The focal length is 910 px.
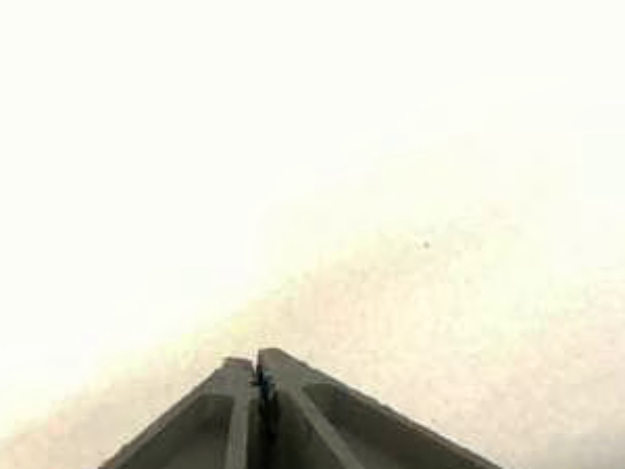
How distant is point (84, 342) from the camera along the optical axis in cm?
29.4

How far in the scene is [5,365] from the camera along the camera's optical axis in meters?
0.290

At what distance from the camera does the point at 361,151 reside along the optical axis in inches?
12.67

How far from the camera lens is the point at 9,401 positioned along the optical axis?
28.7 centimetres

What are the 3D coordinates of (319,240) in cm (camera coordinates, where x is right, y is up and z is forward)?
(0.1, -0.2, 31.2)

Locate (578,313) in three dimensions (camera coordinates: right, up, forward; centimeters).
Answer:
(8.7, -2.6, 31.3)

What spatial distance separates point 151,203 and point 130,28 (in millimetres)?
69

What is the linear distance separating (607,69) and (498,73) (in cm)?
3.9

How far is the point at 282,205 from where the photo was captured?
1.030 feet

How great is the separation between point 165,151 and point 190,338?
0.221 feet

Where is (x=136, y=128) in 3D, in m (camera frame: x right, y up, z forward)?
(-0.063, 0.038, 0.317)

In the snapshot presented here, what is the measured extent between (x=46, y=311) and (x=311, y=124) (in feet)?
0.371

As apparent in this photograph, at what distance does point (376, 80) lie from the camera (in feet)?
1.082

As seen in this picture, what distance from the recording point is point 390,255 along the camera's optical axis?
313 millimetres

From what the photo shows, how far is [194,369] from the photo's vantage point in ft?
0.971

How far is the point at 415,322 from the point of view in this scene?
0.307 meters

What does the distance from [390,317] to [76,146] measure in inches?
4.89
